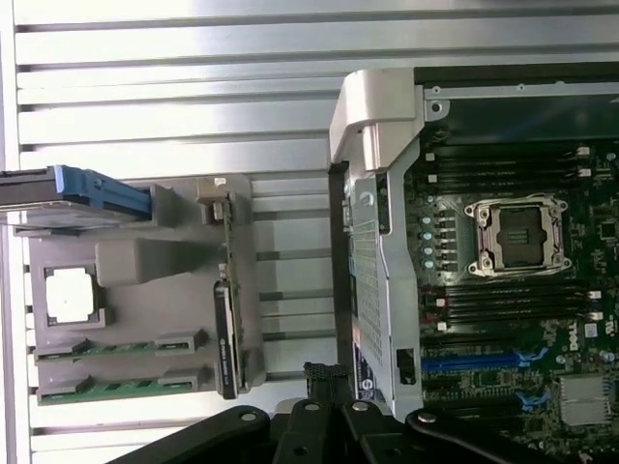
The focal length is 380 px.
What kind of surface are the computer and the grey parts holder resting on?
A silvery, ridged metal surface
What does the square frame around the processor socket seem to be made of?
It seems to be made of shiny metal.
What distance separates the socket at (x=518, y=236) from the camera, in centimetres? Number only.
36
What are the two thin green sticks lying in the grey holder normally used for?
They look like memory modules, which hold data a computer is working with.
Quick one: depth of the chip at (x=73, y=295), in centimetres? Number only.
35
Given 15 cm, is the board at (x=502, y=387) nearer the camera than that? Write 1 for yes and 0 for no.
0
